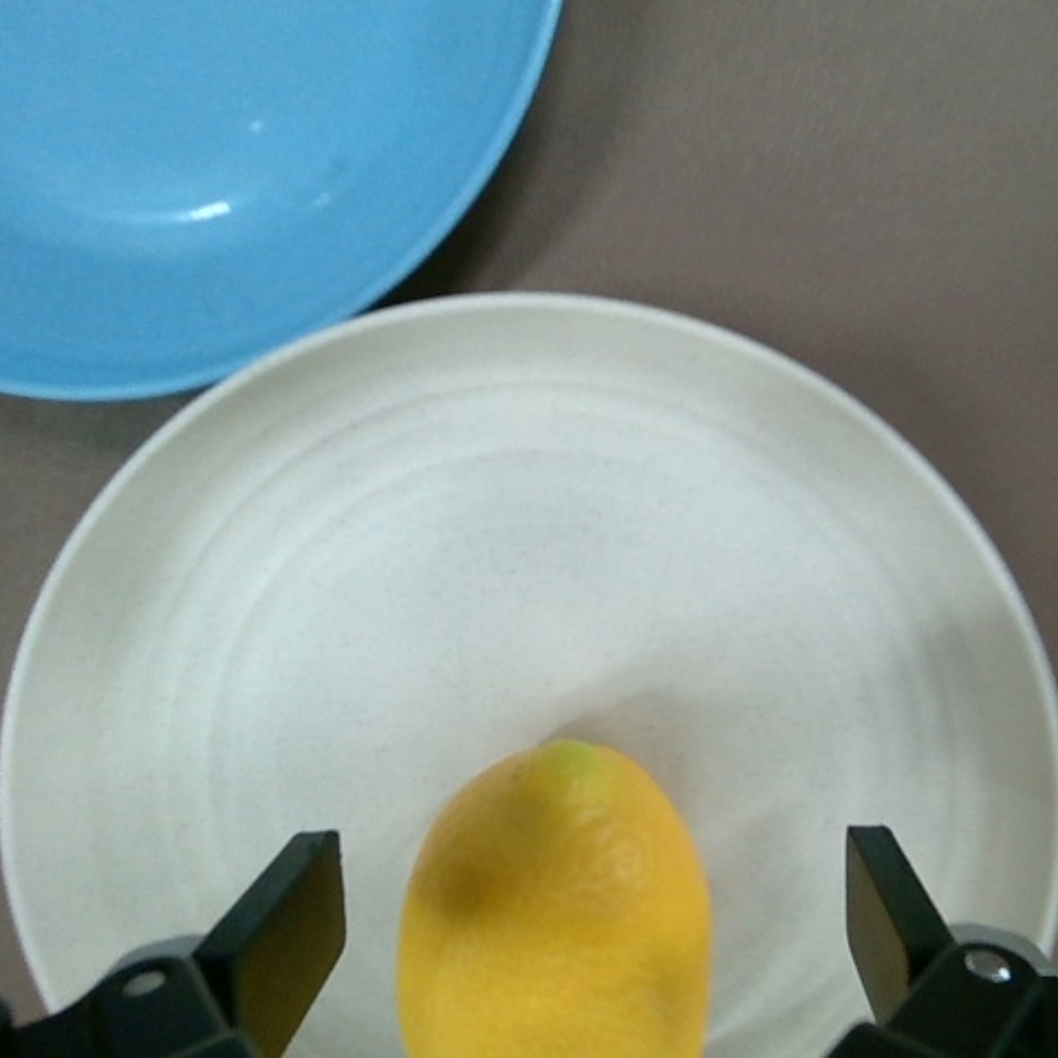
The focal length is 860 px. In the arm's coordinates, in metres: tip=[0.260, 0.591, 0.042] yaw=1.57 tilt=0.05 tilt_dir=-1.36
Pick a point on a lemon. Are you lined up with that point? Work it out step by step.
Lemon: at (558, 918)
Going straight down, the gripper lands at: (595, 842)
Offset right in the image ≈ -0.005 m
Offset up in the image ≈ -0.008 m
Image right, in the arm's axes = (cos(yaw), sin(yaw)) = (cos(1.57), sin(1.57)) = (0.001, 1.000)
Image up, in the arm's axes = (-sin(yaw), cos(yaw)) = (-1.000, 0.001)
Move = offset right · image right + offset up · image up = -0.005 · (0.001, 1.000) + (-0.008) · (-1.000, 0.001) = (0.008, -0.005) m
New position = tip + move = (0.260, 0.591) + (0.008, -0.005) = (0.268, 0.586) m
Distance to move = √(0.008² + (-0.005)²) = 0.009 m
Lined up (within 0.02 m)? 0.009 < 0.02, so yes
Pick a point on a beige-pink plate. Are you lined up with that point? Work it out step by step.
Beige-pink plate: at (605, 505)
Going straight down, the gripper lands at: (595, 842)
Offset right in the image ≈ 0.001 m
Offset up in the image ≈ 0.063 m
Image right, in the arm's axes = (cos(yaw), sin(yaw)) = (cos(1.57), sin(1.57)) = (0.001, 1.000)
Image up, in the arm's axes = (-sin(yaw), cos(yaw)) = (-1.000, 0.001)
Move = offset right · image right + offset up · image up = 0.001 · (0.001, 1.000) + 0.063 · (-1.000, 0.001) = (-0.063, 0.001) m
New position = tip + move = (0.260, 0.591) + (-0.063, 0.001) = (0.197, 0.592) m
Distance to move = √((-0.063)² + 0.001²) = 0.063 m
Lined up (within 0.02 m)? 0.063 ≥ 0.02, so no
